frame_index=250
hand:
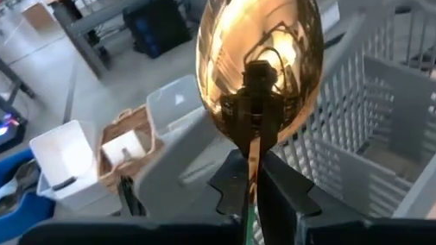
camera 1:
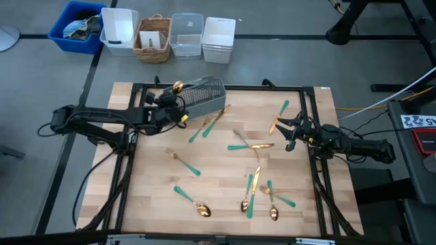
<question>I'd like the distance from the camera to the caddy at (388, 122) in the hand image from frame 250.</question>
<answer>About 0.297 meters</answer>
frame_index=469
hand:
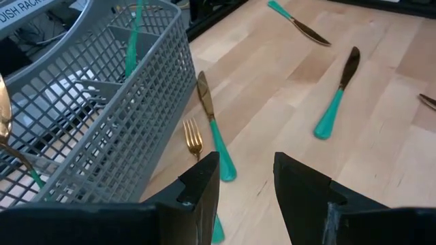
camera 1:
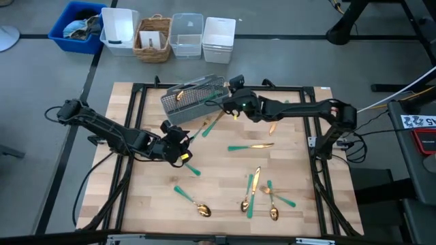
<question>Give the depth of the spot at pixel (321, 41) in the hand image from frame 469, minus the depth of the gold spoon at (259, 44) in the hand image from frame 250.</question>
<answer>0.349 meters</answer>
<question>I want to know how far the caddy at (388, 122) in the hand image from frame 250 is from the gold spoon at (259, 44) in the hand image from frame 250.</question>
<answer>About 0.267 meters</answer>
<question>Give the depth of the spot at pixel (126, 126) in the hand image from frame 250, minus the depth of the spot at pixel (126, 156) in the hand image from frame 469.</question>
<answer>1.438 meters</answer>
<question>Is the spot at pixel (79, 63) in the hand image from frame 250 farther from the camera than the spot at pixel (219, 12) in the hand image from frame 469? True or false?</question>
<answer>True</answer>
